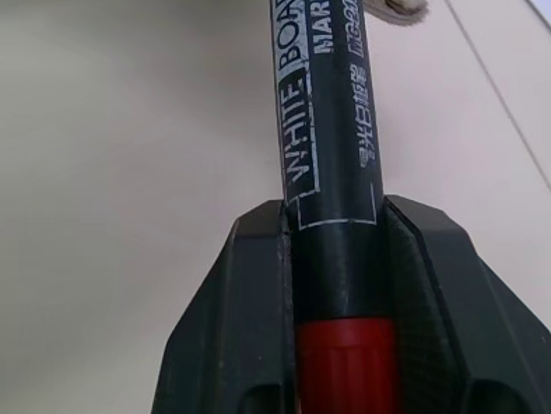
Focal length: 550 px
> When you look at this picture and think about how far things are from the camera, which would you say is nearer, the spot at (543, 340) or the red marker at (320, 116)?
Options: the red marker at (320, 116) | the spot at (543, 340)
the spot at (543, 340)
> From where the camera stands, is the spot at (390, 334) or the spot at (480, 37) closer?
Options: the spot at (480, 37) | the spot at (390, 334)
the spot at (390, 334)
> distance from camera to the spot at (490, 273)?
Options: 4 centimeters | 2 centimeters | 7 centimeters
7 centimeters
> how about the spot at (334, 280), is it farther than 20 centimeters from the camera
Options: No | Yes
No
> please estimate depth for the spot at (414, 217)
Options: 5 centimeters | 8 centimeters
8 centimeters
> Compute the depth of the spot at (386, 355) in camera coordinates.
Options: 15 centimeters | 28 centimeters | 8 centimeters | 52 centimeters
8 centimeters
